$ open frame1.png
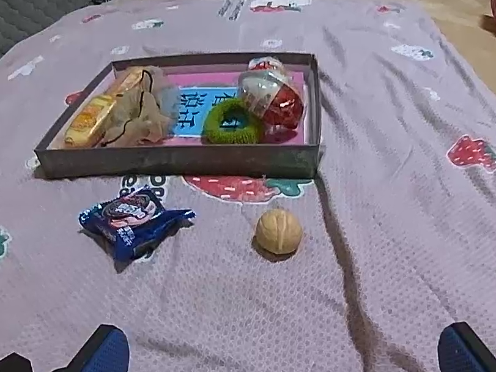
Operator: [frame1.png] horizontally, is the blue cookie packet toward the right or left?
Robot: Left
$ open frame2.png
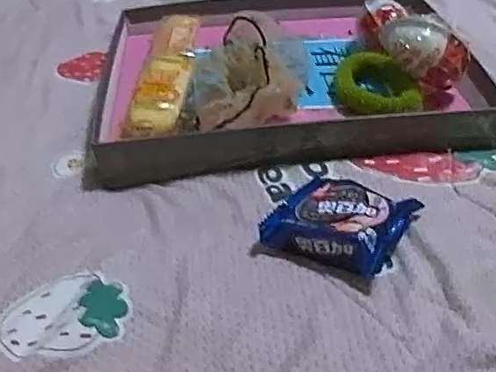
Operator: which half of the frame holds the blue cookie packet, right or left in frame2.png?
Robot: Right
